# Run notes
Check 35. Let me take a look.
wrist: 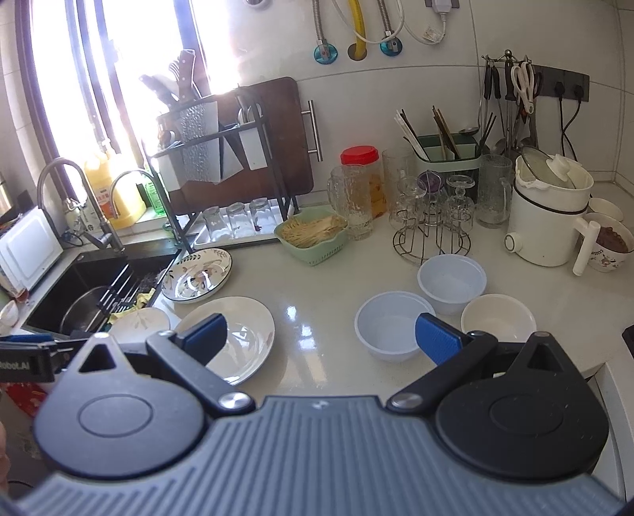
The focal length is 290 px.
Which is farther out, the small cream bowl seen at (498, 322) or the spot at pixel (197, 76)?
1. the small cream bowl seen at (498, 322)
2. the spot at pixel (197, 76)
2. the spot at pixel (197, 76)
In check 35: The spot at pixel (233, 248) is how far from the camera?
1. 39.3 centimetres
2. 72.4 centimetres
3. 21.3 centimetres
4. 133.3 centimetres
2. 72.4 centimetres
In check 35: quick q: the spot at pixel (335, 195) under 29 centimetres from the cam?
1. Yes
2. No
2. No
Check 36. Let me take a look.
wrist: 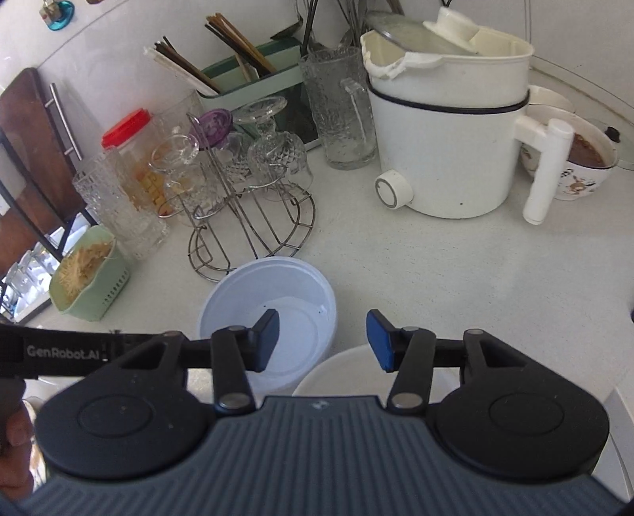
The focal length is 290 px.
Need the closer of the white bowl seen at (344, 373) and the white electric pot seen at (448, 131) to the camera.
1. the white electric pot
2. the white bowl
2. the white bowl
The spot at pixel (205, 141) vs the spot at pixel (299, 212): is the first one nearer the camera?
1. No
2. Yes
2. Yes
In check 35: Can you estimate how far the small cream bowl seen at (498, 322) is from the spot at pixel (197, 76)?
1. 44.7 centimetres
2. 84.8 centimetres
2. 84.8 centimetres
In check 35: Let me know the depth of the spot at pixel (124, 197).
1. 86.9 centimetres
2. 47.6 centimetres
1. 86.9 centimetres
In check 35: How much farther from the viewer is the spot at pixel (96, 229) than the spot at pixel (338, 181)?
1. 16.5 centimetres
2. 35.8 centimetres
2. 35.8 centimetres
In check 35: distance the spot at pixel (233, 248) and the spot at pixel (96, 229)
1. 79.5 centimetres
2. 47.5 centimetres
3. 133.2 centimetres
1. 79.5 centimetres
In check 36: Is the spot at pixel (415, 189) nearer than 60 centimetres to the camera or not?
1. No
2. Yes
2. Yes
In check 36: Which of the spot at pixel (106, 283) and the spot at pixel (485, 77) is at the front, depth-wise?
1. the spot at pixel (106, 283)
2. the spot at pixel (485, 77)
2. the spot at pixel (485, 77)
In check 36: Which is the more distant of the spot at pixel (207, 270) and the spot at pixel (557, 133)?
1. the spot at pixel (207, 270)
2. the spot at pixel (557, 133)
1. the spot at pixel (207, 270)
